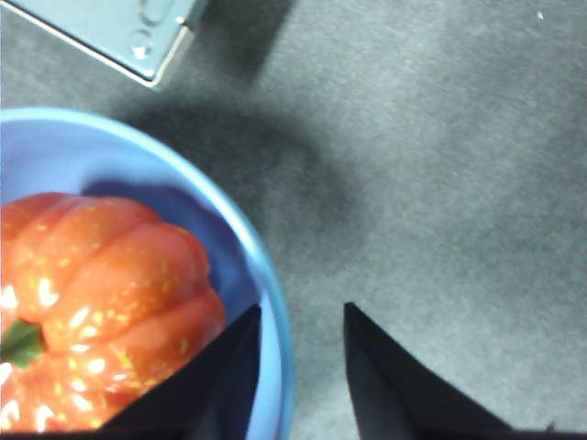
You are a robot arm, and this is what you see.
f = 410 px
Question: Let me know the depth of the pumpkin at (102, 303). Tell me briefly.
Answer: Looking through the camera, the pumpkin at (102, 303) is about 4.1 inches away.

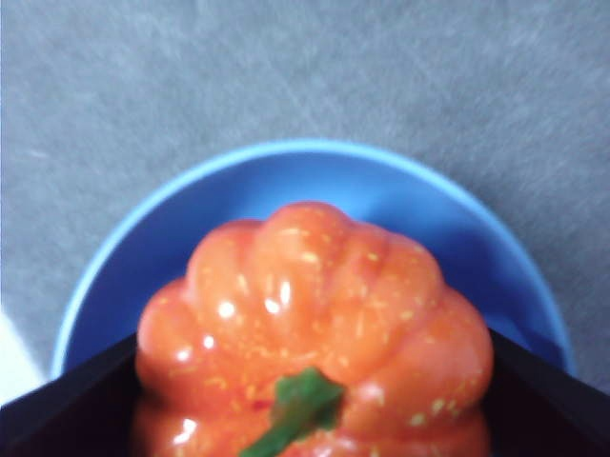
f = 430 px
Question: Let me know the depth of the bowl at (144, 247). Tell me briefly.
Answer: Looking through the camera, the bowl at (144, 247) is about 5.0 inches away.

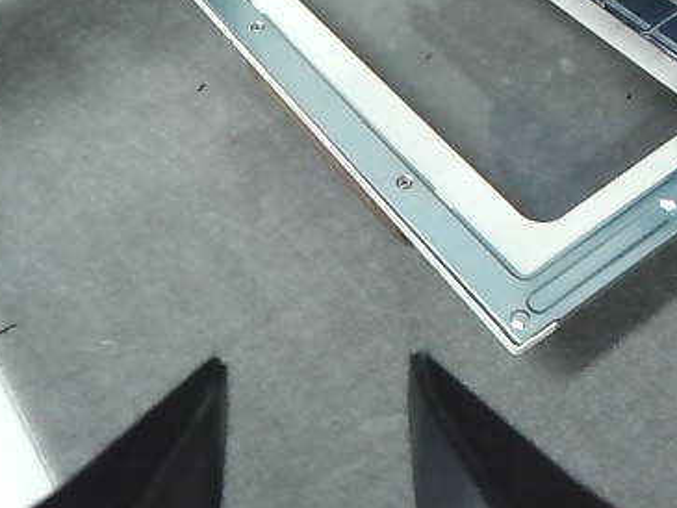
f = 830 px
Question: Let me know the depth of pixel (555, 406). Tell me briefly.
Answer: Looking through the camera, pixel (555, 406) is about 13.4 inches away.

